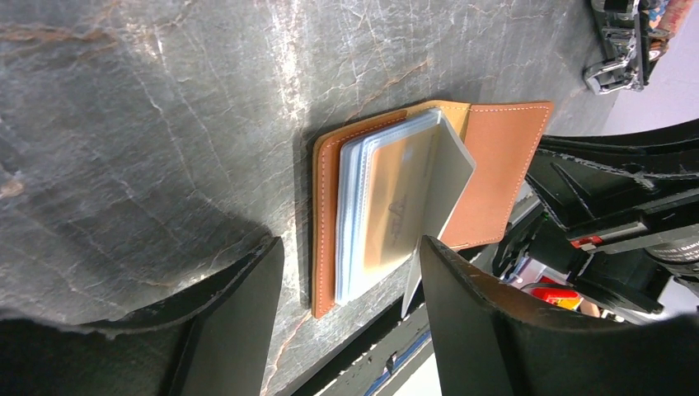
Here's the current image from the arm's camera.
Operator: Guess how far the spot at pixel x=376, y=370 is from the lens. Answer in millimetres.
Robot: 300 millimetres
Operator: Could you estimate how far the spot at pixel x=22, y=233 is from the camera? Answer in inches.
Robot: 3.4 inches
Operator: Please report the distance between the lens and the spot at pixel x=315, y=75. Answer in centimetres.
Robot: 12.9 centimetres
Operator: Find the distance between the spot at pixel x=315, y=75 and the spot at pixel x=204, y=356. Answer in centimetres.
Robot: 9.7 centimetres
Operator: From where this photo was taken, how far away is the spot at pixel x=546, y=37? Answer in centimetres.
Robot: 26.4 centimetres
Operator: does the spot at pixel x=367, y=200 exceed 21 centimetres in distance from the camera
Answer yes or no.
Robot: no
